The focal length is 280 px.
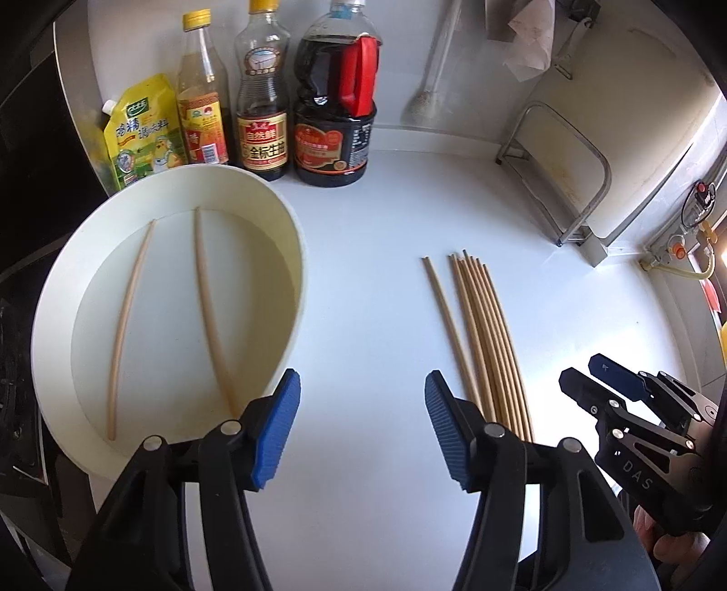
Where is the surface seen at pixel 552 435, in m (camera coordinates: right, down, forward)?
(0.200, 0.138, 0.220)

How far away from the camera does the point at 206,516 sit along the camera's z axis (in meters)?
0.04

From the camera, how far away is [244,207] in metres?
0.25

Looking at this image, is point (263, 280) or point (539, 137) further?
point (539, 137)

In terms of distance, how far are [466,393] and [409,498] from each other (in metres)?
0.11

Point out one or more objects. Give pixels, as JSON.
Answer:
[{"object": "yellow seasoning pouch", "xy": [141, 132]}, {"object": "white basin", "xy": [290, 254]}]

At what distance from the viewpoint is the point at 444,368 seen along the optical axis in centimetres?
24.2

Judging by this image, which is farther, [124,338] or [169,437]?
[124,338]

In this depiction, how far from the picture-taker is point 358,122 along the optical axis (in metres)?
0.26

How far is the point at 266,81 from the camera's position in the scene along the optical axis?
211 mm

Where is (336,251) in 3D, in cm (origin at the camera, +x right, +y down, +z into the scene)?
(-2.8, -5.5, 28.6)

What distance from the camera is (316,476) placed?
0.609 feet

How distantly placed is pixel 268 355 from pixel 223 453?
0.14m

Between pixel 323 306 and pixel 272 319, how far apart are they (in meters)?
0.05

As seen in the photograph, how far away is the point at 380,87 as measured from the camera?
0.31 metres

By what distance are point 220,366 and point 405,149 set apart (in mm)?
409

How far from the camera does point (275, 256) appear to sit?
243 mm

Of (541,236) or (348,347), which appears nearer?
(348,347)
